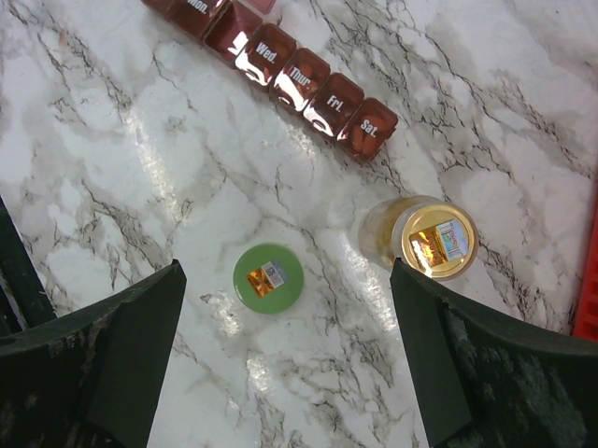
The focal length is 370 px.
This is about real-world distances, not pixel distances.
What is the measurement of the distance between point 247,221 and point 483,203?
0.581 ft

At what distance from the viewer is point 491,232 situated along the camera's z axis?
274 mm

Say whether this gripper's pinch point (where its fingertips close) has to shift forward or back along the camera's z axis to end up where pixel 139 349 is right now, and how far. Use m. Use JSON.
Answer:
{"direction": "back", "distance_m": 0.040}

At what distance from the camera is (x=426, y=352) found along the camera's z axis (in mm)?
109

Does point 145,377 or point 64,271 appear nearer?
point 145,377

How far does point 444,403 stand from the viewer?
96 millimetres

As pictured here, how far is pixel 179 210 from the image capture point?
27.2 cm

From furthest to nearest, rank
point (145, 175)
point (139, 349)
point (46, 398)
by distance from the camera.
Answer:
1. point (145, 175)
2. point (139, 349)
3. point (46, 398)

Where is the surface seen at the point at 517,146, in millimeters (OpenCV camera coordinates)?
(162, -60, 273)

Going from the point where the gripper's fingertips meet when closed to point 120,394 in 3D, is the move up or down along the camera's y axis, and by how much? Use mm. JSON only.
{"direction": "down", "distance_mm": 25}

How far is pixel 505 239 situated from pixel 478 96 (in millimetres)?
109

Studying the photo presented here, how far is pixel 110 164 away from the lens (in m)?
0.27

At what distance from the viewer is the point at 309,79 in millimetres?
248

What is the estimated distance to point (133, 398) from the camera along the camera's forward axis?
0.10 m

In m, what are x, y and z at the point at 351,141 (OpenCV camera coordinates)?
(0.034, -0.057, 0.249)

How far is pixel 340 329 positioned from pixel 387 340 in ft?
0.12

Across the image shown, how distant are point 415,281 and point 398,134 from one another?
178 mm

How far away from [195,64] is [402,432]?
1.039 feet

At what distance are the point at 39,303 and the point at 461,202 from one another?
0.33 m

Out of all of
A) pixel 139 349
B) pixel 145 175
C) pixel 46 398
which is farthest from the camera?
pixel 145 175

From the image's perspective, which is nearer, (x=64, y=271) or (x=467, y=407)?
(x=467, y=407)

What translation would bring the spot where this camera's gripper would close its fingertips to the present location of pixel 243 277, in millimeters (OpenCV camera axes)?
(-34, 16, 106)

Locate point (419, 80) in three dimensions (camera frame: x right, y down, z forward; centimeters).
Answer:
(8.7, -10.8, 27.1)

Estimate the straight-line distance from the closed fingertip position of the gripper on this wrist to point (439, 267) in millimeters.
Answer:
79

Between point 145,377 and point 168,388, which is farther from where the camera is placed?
point 168,388

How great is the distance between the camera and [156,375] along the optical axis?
0.394ft

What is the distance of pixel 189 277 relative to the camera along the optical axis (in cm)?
27.3
